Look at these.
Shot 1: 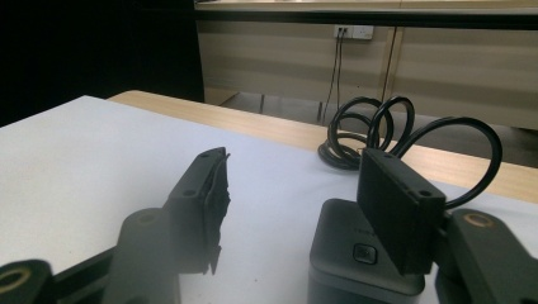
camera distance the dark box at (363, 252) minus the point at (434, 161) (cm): -20
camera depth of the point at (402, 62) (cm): 126
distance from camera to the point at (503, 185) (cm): 31
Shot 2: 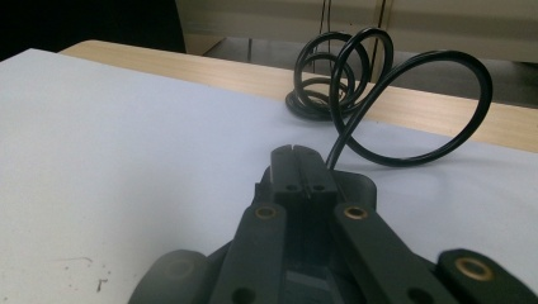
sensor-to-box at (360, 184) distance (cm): 13
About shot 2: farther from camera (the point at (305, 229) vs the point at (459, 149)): point at (459, 149)
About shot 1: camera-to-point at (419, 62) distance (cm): 123
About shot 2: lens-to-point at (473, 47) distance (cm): 117
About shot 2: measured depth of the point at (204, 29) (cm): 158
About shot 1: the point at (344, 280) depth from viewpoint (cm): 15
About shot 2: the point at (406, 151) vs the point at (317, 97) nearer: point at (406, 151)
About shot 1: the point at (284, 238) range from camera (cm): 24
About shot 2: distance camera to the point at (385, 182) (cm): 21
